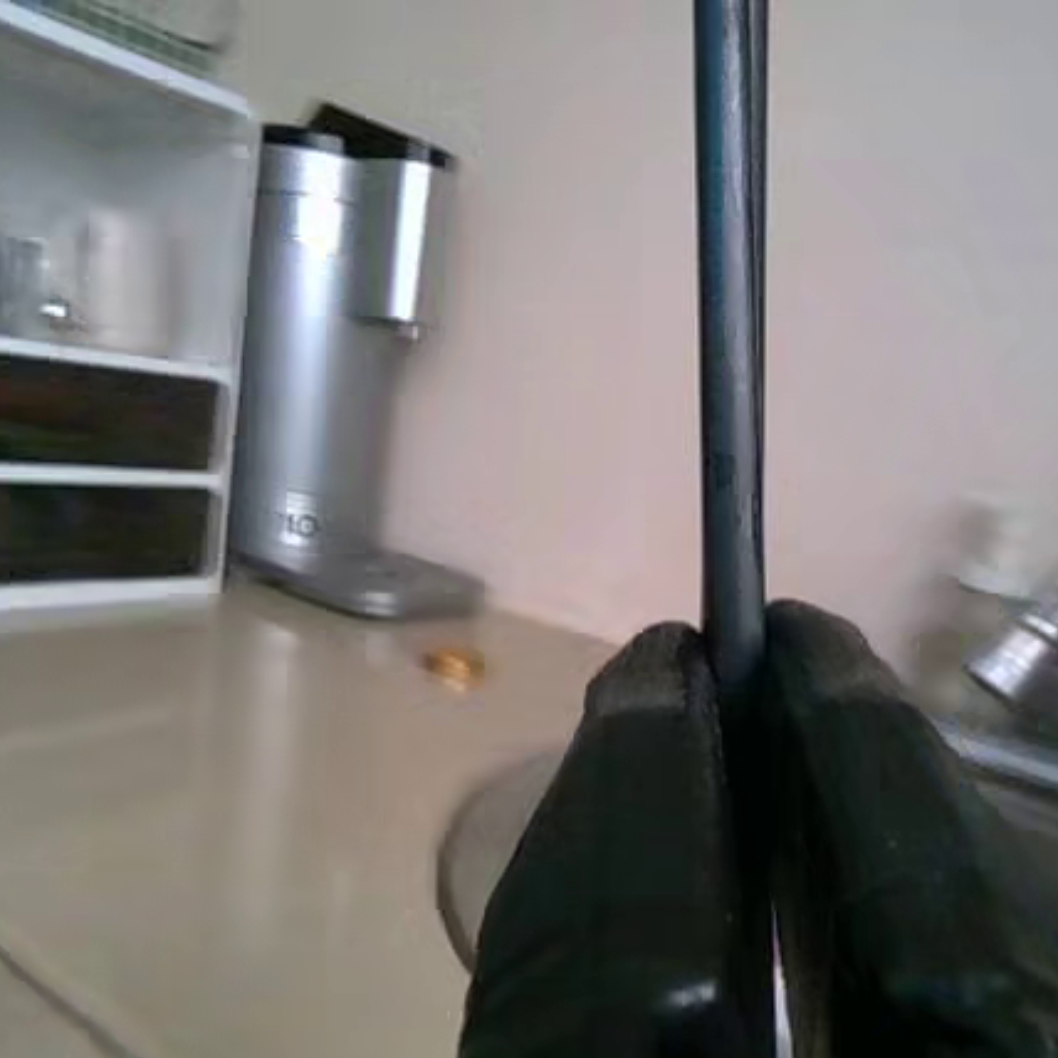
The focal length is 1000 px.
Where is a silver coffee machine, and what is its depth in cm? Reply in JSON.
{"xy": [334, 372], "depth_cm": 83.8}
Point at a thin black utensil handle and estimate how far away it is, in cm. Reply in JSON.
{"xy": [723, 295], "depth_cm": 9.0}
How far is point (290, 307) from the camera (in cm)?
81.6
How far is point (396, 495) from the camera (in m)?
0.926
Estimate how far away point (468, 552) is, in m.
0.894
